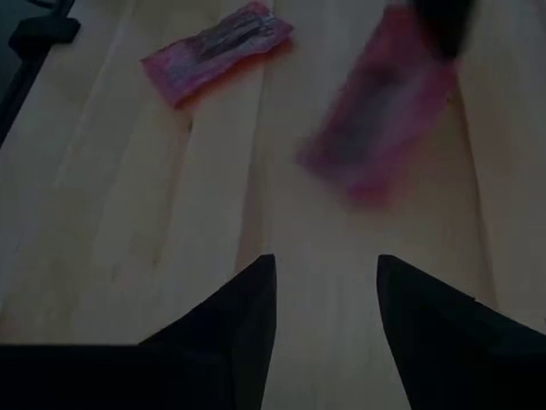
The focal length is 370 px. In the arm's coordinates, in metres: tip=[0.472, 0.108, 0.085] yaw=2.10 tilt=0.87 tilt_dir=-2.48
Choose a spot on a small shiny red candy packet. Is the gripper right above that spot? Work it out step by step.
Small shiny red candy packet: at (197, 58)
Spot straight below the gripper: (344, 329)
Offset right in the picture ≈ -0.100 m
Offset up in the picture ≈ 0.200 m
Picture right, in the arm's axes = (cos(yaw), sin(yaw)) = (cos(2.10), sin(2.10)) = (-0.505, 0.863)
Picture up, in the arm's axes = (-sin(yaw), cos(yaw)) = (-0.863, -0.505)
Move = offset right × picture right + offset up × picture up = -0.100 × (-0.505, 0.863) + 0.200 × (-0.863, -0.505) = (-0.122, -0.187) m
Target = tip + move = (0.472, 0.108) + (-0.122, -0.187) = (0.350, -0.079) m
Distance to move = √((-0.122)² + (-0.187)²) = 0.223 m
Lined up (within 0.02 m)? 0.223 ≥ 0.02, so no
